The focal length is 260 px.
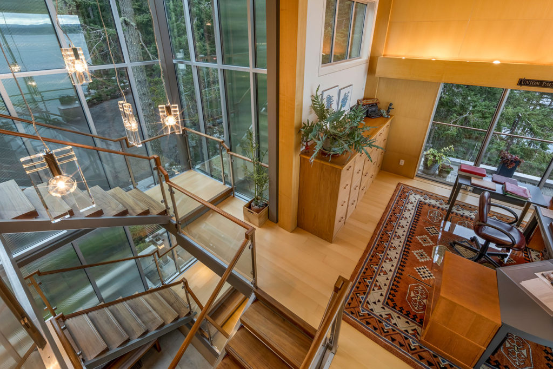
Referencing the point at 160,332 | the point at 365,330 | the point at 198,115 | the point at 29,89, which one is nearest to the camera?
the point at 365,330

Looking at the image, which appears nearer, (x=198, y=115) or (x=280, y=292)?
(x=280, y=292)

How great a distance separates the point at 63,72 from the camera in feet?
13.0

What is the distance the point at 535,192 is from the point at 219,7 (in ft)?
18.6

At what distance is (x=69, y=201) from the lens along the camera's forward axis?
328 cm

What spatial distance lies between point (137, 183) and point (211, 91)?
216 centimetres

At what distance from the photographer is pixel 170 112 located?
3412 millimetres

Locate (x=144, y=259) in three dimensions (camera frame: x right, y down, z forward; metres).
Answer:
(-2.75, 1.56, 5.43)

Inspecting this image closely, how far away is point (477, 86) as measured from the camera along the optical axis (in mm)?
4794

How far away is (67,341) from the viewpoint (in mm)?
2838

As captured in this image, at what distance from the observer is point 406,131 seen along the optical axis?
219 inches

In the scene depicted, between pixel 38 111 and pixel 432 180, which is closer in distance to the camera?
pixel 38 111

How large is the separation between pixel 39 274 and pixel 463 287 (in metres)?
5.39

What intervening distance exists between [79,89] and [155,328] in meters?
4.14

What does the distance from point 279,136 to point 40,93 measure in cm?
354

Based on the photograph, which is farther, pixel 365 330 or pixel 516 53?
pixel 516 53

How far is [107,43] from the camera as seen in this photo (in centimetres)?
428

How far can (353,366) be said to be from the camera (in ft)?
8.82

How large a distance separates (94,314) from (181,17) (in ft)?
17.7

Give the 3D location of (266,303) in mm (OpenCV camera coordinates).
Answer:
(-129, 1508, 3302)

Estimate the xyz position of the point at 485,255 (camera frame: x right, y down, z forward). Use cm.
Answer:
(305, 104, 380)

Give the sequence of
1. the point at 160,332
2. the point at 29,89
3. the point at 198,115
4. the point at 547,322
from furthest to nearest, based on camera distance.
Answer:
the point at 198,115 → the point at 160,332 → the point at 29,89 → the point at 547,322

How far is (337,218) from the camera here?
3982 mm
